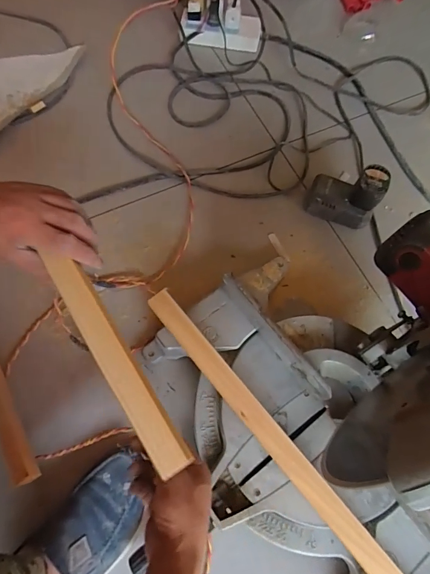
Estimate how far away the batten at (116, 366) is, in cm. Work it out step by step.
Edge pixels: (57, 256), (179, 473)
Physical size across the view ≈ 24.2 cm
Size in pixels = √((179 - 57)² + (473 - 256)²) = 249 px
Focal length ≈ 370 px
Depth = focal length · physical size / size in pixels = 370 · 24.2 / 249 = 36.0 cm
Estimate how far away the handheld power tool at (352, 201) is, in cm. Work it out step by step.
Edge pixels: (304, 197), (384, 196)
Physical size across the view ≈ 13.8 cm
Size in pixels = √((384 - 304)² + (197 - 196)²) = 80 px
Depth = focal length · physical size / size in pixels = 370 · 13.8 / 80 = 63.8 cm
